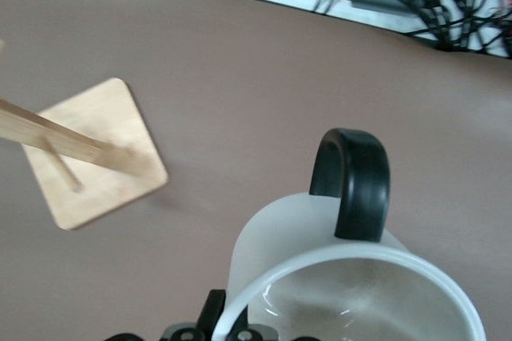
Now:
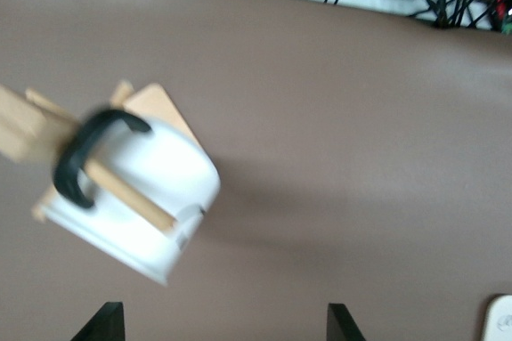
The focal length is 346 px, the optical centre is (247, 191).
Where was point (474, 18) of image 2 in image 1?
[484, 42]
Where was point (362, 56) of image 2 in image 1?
[347, 71]
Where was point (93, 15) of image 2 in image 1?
[72, 5]
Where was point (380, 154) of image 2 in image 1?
hidden
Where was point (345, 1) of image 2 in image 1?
[335, 12]
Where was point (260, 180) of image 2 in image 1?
[213, 190]
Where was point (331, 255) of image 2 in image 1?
hidden
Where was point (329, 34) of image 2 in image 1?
[312, 44]
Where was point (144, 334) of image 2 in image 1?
[63, 338]
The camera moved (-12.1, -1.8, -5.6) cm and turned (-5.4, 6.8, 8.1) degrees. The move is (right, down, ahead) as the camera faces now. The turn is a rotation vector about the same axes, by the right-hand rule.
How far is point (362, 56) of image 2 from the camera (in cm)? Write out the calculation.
Same point in image 1: (347, 71)
Lens distortion: small
Corrected for the turn = (347, 71) rotated by (5.4, -6.8, -8.1) degrees = (287, 26)
Disparity in x = 287 - 362 = -75 px
Pixels from centre = 287 - 247 = 40 px
Depth = (focal length * move right - pixels from centre * move ahead) / disparity = (346 * (-12.1) - 40 * (-5.6)) / (-75) = (-4186.6 - (-224)) / (-75) = -3962.6 / (-75) = 52.8 cm
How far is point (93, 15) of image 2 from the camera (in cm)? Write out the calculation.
Same point in image 1: (72, 5)
Lens distortion: small
Corrected for the turn = (72, 5) rotated by (5.4, -6.8, -8.1) degrees = (-27, -22)
Disparity in x = -27 - 93 = -120 px
Pixels from centre = -27 - 247 = -274 px
Depth = (focal length * move right - pixels from centre * move ahead) / disparity = (346 * (-12.1) - (-274) * (-5.6)) / (-120) = (-4186.6 - 1534.4) / (-120) = -5721 / (-120) = 47.7 cm
